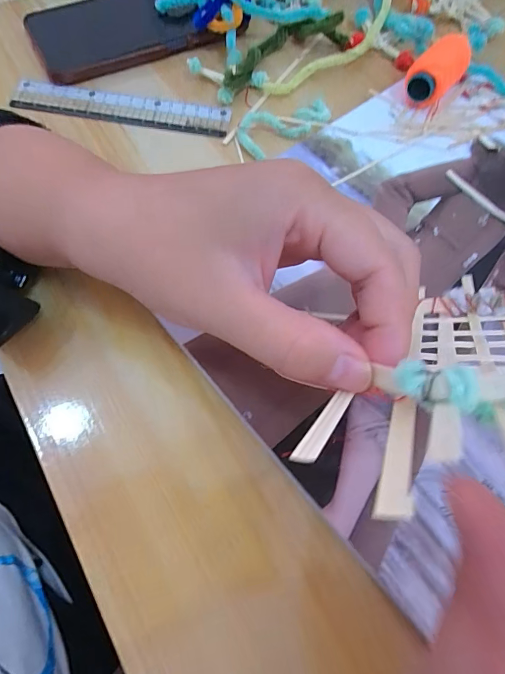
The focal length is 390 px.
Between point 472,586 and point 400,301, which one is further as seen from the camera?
point 400,301

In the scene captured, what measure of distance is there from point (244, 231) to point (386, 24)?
0.323 meters

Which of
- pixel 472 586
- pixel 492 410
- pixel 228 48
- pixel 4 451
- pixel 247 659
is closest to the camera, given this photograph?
pixel 472 586

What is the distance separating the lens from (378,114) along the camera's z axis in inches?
11.38

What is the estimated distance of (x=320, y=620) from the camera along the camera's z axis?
177 millimetres

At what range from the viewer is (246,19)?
12.25 inches

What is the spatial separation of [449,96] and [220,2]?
0.615 ft

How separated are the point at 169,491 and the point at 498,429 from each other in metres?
0.172

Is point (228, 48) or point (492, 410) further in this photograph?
point (228, 48)

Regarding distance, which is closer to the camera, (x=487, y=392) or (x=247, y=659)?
(x=247, y=659)

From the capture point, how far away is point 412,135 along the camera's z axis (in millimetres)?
280

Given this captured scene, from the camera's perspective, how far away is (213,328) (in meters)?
0.136

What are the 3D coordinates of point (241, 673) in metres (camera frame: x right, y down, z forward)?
(-0.005, 0.146, 0.170)

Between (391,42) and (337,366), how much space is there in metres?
0.344

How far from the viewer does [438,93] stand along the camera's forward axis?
0.285 metres

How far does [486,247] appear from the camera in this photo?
25.0 cm

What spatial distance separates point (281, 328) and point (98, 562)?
0.477ft

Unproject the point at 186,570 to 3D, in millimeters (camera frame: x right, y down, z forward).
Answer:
(-31, 110, 185)

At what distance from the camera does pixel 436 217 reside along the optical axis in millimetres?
258

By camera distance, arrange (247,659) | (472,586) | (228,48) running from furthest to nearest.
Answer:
1. (228,48)
2. (247,659)
3. (472,586)

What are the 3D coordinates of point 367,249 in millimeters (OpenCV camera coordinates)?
(36, -28, 124)

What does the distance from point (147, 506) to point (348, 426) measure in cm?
10.8

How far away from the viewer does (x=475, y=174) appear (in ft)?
0.895
